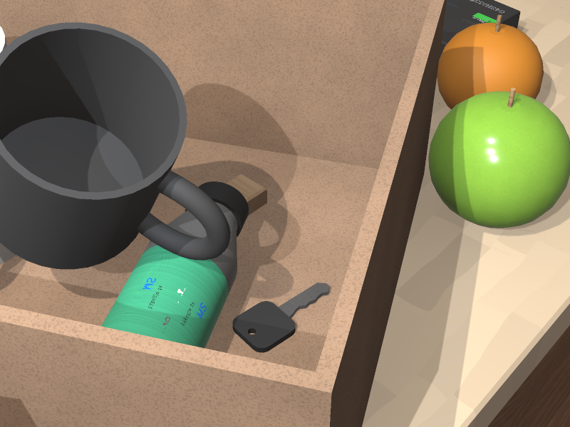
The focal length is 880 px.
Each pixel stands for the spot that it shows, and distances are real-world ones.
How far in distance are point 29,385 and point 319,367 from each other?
0.10m

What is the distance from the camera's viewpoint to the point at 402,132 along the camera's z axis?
0.34 m

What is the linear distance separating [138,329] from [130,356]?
10.1 centimetres

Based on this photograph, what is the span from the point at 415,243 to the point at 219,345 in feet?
0.41

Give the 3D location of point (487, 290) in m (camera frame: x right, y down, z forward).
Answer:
(0.102, 0.039, 0.444)

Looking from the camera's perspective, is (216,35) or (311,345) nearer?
(311,345)

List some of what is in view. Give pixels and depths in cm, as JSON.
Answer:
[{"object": "mug", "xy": [92, 141], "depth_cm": 41.8}]

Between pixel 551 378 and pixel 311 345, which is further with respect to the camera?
pixel 551 378

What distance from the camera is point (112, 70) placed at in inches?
14.95

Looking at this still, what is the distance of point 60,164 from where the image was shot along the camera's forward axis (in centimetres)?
40.7

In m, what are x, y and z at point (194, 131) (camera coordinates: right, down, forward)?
(-0.055, -0.050, 0.533)

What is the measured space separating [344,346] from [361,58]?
0.800ft

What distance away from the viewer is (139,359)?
10.27 inches

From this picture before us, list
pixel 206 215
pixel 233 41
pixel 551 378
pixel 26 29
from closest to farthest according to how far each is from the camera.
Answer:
1. pixel 206 215
2. pixel 233 41
3. pixel 26 29
4. pixel 551 378

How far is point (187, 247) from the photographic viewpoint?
0.38 m

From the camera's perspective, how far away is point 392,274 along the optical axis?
0.41 m

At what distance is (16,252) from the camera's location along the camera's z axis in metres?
0.39

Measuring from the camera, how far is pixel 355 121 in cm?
49.7
